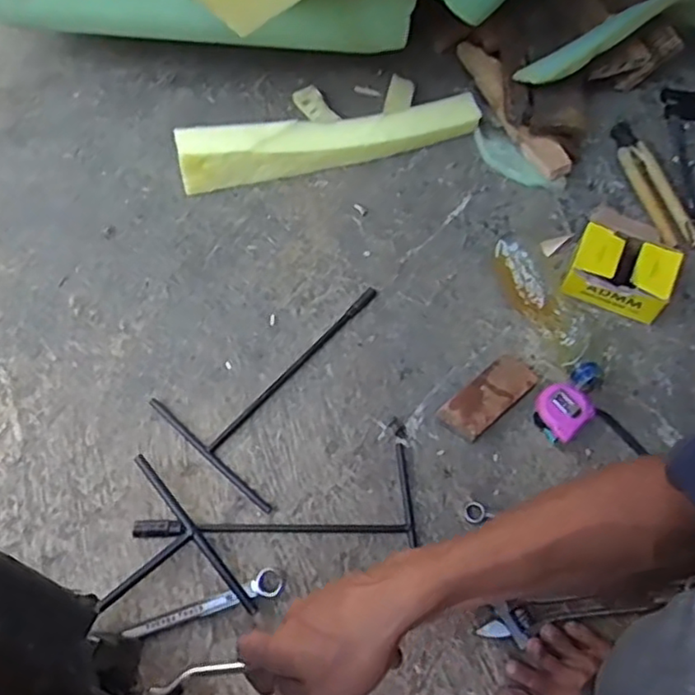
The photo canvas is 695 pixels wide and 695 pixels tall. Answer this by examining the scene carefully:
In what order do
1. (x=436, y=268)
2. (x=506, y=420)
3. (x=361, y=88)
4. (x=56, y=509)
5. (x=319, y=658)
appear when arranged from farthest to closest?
1. (x=361, y=88)
2. (x=436, y=268)
3. (x=506, y=420)
4. (x=56, y=509)
5. (x=319, y=658)

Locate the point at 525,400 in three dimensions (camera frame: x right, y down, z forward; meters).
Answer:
(0.207, 0.062, 0.754)

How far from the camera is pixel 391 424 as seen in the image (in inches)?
28.50

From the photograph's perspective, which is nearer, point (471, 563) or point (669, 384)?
point (471, 563)

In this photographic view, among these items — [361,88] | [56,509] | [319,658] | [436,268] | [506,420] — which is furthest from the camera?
[361,88]

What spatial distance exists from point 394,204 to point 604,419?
384 mm

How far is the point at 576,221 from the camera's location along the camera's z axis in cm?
87.7

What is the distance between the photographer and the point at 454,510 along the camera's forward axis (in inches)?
27.02

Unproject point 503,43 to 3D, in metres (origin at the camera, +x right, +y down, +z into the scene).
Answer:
(0.235, -0.457, 0.967)

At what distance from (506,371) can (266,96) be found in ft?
1.768

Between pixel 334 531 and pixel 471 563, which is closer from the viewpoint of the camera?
pixel 471 563

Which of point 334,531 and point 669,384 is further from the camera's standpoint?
point 669,384

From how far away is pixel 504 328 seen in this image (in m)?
0.795

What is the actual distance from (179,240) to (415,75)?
437 mm

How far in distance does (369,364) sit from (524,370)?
0.178m

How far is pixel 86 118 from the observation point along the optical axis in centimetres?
91.8

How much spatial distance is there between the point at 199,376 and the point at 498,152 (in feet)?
1.732

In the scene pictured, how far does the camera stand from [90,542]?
65.2 cm

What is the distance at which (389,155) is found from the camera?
0.897 meters

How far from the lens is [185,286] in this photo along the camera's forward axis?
2.615 feet

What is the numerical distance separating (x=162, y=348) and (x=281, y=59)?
19.43 inches

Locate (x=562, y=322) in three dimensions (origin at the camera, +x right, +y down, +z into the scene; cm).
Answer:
(25.0, -2.9, 75.3)

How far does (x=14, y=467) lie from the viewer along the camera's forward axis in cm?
68.1
